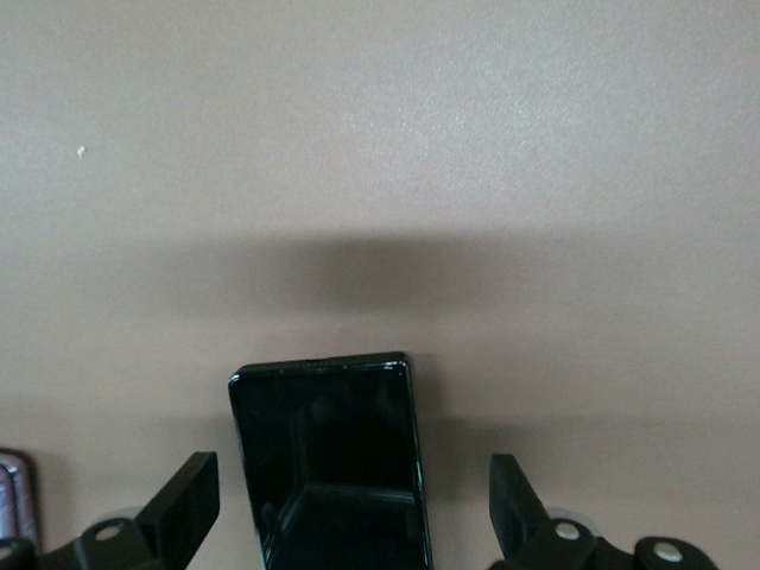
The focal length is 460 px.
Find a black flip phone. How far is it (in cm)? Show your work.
Location: (325, 426)
Endpoints: (245, 477), (419, 458)
Size in pixels = √((419 - 245)² + (477 - 458)²) = 175 px
Physical size ≈ 6.9 cm
Distance from the camera = focal length · physical size / size in pixels = 460 · 6.9 / 175 = 18.1 cm
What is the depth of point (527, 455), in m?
0.178
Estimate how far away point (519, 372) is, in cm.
17.1
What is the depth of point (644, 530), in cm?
17.8
